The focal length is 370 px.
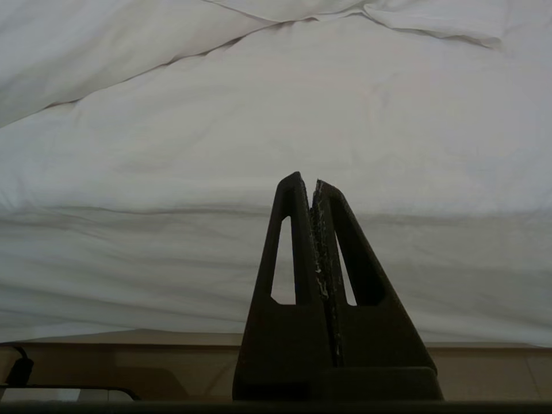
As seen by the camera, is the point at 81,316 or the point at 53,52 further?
the point at 81,316

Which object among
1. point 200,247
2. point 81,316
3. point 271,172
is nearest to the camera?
point 271,172

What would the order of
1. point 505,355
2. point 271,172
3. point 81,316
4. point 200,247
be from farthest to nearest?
point 505,355 > point 81,316 > point 200,247 > point 271,172

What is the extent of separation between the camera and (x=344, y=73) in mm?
357

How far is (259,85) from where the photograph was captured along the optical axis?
34.0 cm

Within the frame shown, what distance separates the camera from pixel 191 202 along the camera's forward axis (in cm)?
30.3

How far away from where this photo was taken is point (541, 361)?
69.1 cm

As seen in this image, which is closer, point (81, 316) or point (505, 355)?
point (81, 316)

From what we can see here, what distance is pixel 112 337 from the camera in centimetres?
46.0

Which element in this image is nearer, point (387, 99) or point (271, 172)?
point (271, 172)

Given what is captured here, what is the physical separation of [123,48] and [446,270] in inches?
13.95

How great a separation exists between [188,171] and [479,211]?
238 millimetres

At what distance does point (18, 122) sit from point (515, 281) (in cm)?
46.1

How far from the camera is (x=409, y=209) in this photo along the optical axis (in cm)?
29.8

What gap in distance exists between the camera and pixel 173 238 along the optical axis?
331 mm

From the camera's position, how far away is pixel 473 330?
0.407 m

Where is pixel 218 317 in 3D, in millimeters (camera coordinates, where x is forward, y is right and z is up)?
(410, -63, -122)

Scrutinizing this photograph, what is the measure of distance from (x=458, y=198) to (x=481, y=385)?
54.7 centimetres

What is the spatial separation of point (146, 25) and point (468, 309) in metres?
0.422

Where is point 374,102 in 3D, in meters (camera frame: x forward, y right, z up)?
(0.333, 0.088, 0.094)

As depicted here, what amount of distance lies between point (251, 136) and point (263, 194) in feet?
0.168

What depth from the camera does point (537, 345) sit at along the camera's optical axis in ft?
1.421

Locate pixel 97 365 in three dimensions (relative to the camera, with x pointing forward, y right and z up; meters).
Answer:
(0.732, -0.349, -0.311)
